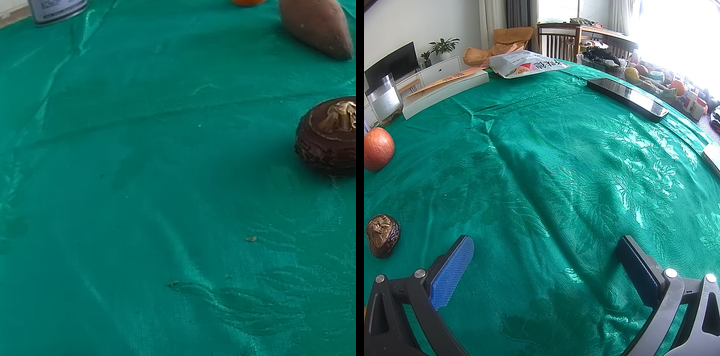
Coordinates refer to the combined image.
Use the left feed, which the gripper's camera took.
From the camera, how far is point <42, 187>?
About 0.186 metres.
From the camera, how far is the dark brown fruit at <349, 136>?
About 0.146 metres.
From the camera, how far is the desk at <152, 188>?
About 0.170 metres.
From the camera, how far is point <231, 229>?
About 0.146 metres.
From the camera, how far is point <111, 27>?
About 0.336 metres.
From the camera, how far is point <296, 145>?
About 0.161 metres.
